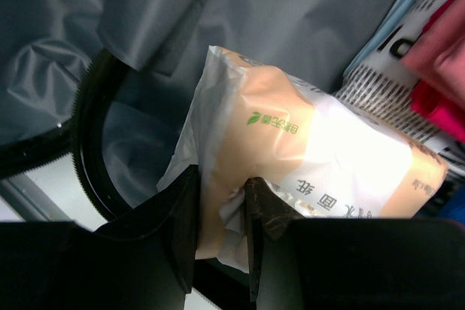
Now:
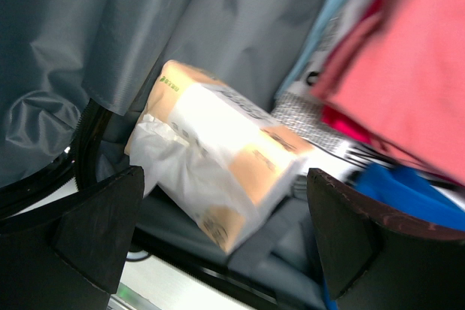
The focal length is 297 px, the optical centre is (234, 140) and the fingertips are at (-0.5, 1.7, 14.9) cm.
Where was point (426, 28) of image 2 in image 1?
out of view
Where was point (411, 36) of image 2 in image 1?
out of view
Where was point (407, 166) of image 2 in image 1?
out of view
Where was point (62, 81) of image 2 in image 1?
[78, 28]
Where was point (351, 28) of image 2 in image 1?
out of view
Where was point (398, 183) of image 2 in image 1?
out of view
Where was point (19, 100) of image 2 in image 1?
[27, 47]
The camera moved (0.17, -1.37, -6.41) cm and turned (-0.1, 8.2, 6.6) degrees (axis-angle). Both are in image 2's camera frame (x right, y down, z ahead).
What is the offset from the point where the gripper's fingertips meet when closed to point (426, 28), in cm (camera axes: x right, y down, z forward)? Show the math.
Match in image 1: out of view, so can't triangulate
Depth by eye ≈ 19.9 cm
Right of the camera ≈ 13.1 cm
Down from the camera ≈ -7.7 cm
From the fingertips = (right, down, depth) - fingertips = (13.1, -7.7, 19.9) - (-0.5, 1.7, 14.9) = (13.6, -9.4, 5.0) cm
Between the fingers? no
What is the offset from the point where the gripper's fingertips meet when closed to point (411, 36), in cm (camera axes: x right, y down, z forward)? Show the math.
Match in image 1: out of view, so can't triangulate
Depth by eye ≈ 19.7 cm
Right of the camera ≈ 11.9 cm
Down from the camera ≈ -7.0 cm
From the fingertips = (right, down, depth) - fingertips = (11.9, -7.0, 19.7) - (-0.5, 1.7, 14.9) = (12.4, -8.7, 4.8) cm
Between the fingers? no
